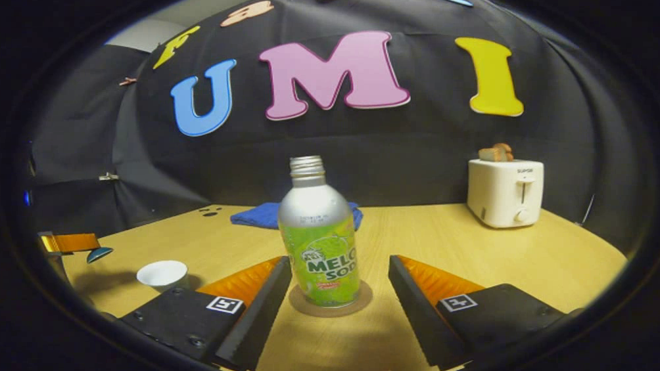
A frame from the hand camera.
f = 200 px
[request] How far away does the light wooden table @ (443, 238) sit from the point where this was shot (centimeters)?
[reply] 30.0
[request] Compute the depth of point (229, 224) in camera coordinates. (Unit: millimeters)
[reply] 480
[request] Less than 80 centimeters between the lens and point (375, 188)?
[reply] Yes
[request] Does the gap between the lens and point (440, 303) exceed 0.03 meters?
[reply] Yes
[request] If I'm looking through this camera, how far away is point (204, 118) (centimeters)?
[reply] 51.6
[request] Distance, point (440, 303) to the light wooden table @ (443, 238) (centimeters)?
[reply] 28.3
